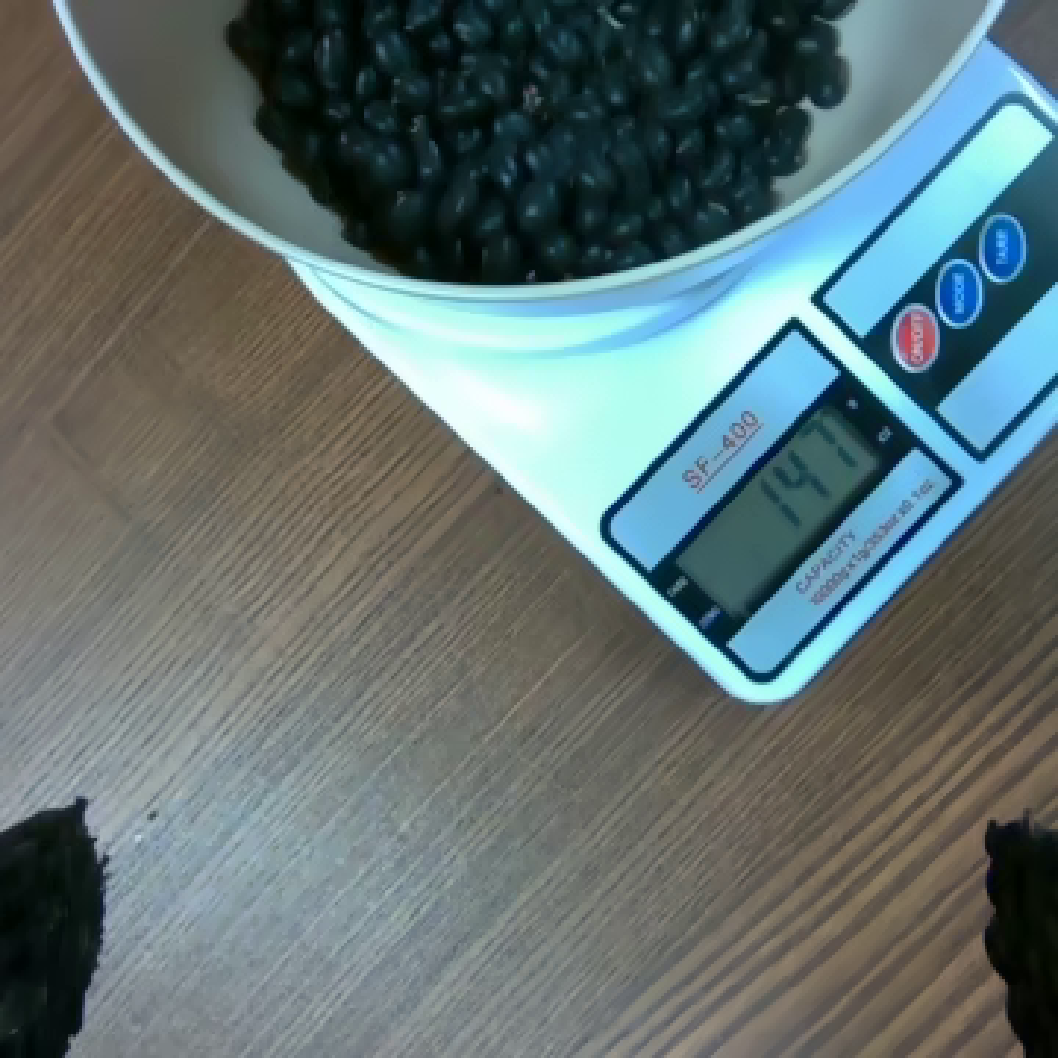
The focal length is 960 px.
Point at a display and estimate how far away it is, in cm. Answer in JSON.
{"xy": [815, 474], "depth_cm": 22.3}
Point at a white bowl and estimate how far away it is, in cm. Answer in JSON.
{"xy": [174, 86], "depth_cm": 17.8}
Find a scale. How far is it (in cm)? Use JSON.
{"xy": [762, 451], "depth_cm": 22.2}
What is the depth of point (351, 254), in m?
0.20
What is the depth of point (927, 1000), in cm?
23.4
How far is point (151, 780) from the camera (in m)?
0.26
